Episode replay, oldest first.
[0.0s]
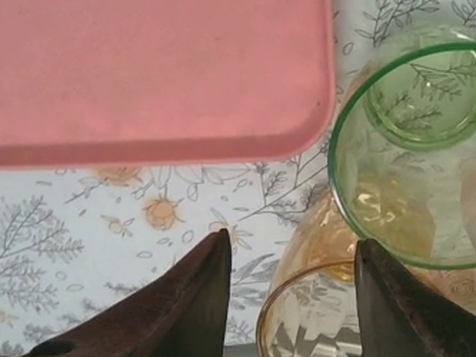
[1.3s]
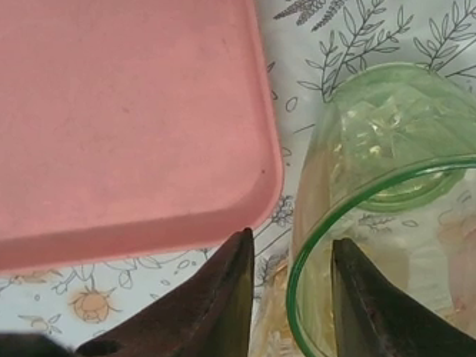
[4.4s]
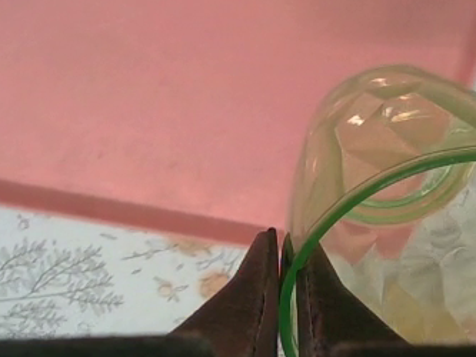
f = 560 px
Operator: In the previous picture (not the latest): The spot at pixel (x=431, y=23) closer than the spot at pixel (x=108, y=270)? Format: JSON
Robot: {"value": true}
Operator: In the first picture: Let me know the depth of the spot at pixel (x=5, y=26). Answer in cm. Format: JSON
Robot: {"value_cm": 28.5}
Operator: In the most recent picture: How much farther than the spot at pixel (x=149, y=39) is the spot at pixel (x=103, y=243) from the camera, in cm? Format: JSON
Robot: {"value_cm": 4.8}
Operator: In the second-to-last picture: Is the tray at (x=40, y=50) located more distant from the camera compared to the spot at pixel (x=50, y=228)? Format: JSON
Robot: {"value": false}
